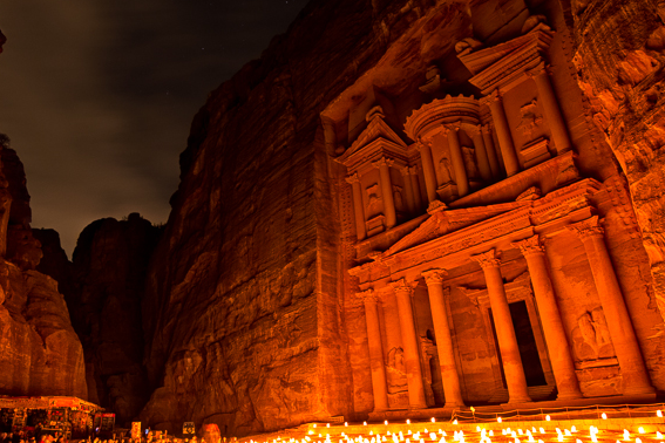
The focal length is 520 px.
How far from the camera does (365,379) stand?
2392 centimetres

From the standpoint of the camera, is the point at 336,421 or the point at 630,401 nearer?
the point at 630,401

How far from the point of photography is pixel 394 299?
24.8 metres

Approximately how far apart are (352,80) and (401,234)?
9086mm

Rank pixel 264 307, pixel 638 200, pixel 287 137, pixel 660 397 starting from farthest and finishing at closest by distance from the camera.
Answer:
pixel 287 137 > pixel 264 307 > pixel 660 397 > pixel 638 200

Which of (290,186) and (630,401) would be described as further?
(290,186)

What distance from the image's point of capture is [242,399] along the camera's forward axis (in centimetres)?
2453

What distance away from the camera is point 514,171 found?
23255 millimetres

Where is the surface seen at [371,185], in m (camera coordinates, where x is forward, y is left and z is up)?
(28.06, -1.83, 1.86)

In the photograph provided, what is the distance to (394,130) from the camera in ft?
93.0

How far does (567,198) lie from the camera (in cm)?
2048

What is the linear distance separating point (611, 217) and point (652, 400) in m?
6.12

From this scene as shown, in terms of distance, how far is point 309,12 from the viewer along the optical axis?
3387cm

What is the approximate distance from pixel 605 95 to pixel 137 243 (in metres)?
43.6

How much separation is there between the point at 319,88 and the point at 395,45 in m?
5.13

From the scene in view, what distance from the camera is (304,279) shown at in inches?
974

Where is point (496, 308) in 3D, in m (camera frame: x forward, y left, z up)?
(21.74, -6.27, -3.49)

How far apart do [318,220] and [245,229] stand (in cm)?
566

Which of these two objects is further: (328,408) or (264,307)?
(264,307)

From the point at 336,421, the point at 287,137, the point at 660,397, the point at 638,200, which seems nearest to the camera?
the point at 638,200

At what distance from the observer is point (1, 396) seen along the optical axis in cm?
2111

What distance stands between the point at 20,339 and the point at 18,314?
57.8 inches

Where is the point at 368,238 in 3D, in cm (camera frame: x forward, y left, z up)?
(2668, -163, -88)
